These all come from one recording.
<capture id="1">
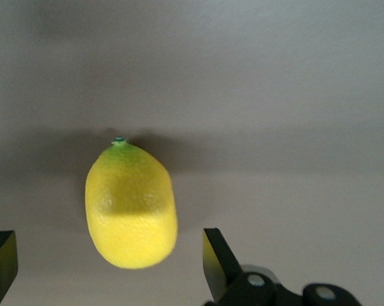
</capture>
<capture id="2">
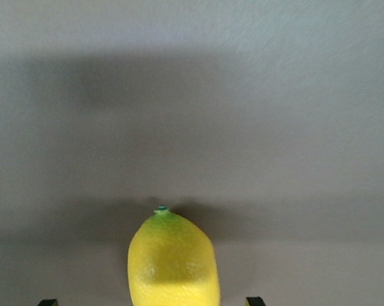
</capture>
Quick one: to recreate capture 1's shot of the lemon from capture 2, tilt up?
no
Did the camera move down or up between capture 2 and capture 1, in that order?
down
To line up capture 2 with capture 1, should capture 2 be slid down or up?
up
